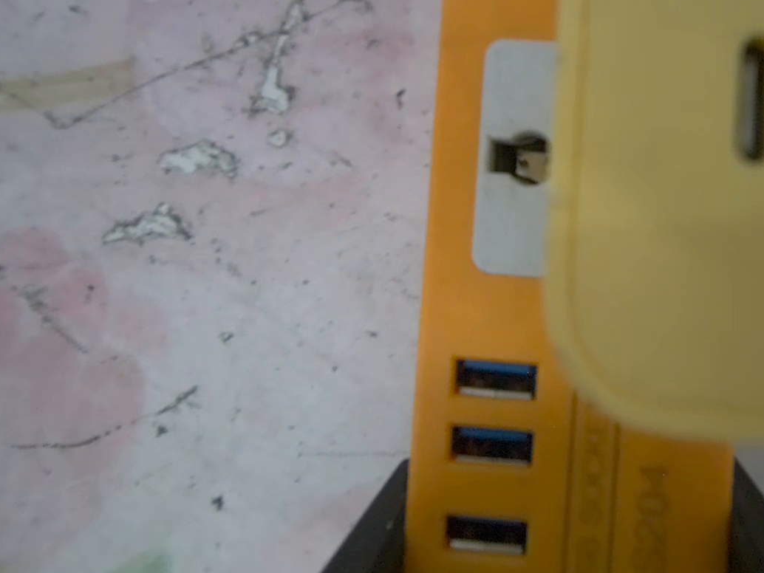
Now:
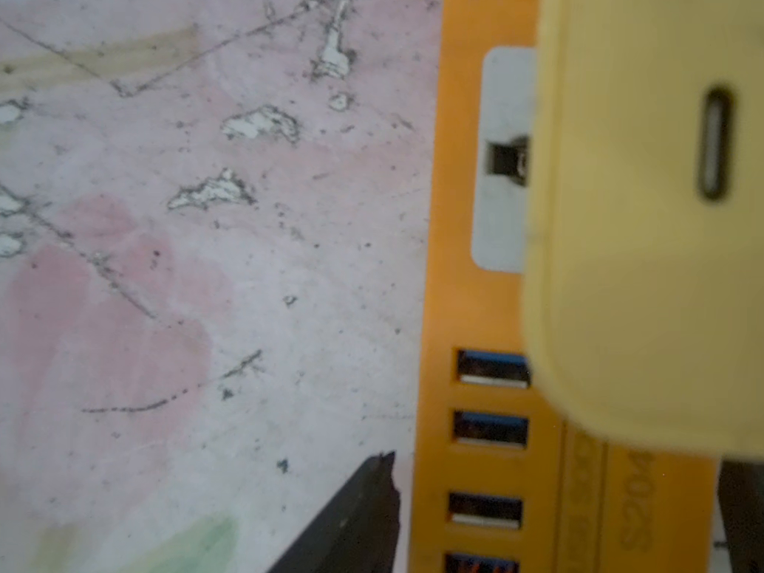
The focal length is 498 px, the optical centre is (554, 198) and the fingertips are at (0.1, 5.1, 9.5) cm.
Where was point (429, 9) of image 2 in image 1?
[369, 47]
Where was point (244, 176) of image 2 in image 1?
[181, 211]
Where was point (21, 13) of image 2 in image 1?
out of view
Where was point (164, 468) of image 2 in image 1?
[96, 505]
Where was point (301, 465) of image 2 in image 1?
[236, 502]
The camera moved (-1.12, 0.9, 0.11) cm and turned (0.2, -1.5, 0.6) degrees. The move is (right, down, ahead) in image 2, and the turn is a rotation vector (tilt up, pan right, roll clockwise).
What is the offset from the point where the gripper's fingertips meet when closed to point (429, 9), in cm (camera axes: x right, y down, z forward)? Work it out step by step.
In image 1: (369, 47)
Lens distortion: small
Without the rotation = (369, 47) rotated by (-0.2, 1.5, -0.6) degrees = (382, 52)
Disparity in x = 382 − 429 = -47 px
Pixels from centre = 382 − 554 = -172 px
Depth = (focal length × move right − pixels from centre × move ahead) / disparity = (498 × (-1.12) − (-172) × 0.11) / (-47) = (-557.76 − (-18.92)) / (-47) = -538.84 / (-47) = 11.5 cm
Right of the camera ≈ -2.9 cm
Down from the camera ≈ -4.1 cm
From the fingertips = (right, down, depth) − fingertips = (-2.9, -4.1, 11.5) − (0.1, 5.1, 9.5) = (-3.0, -9.2, 2.0) cm
Would closing now pinch that exact spot? no
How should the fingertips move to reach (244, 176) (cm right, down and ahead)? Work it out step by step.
In image 1: (181, 211)
Lens distortion: small
Without the rotation = (181, 211) rotated by (-0.2, 1.5, -0.6) degrees = (201, 216)
Disparity in x = 201 − 244 = -43 px
Pixels from centre = 201 − 554 = -353 px
Depth = (focal length × move right − pixels from centre × move ahead) / disparity = (498 × (-1.12) − (-353) × 0.11) / (-43) = (-557.76 − (-38.83)) / (-43) = -518.93 / (-43) = 12.1 cm
Right of the camera = (x − centre x) × depth / focal length = (244 − 554) × 12.1 / 498 = -7.5 cm
Down from the camera = (y − centre y) × depth / focal length = (176 − 198) × 12.1 / 498 = -0.5 cm
From the fingertips = (right, down, depth) − fingertips = (-7.5, -0.5, 12.1) − (0.1, 5.1, 9.5) = (-7.6, -5.6, 2.6) cm
Would closing now pinch that exact spot? no
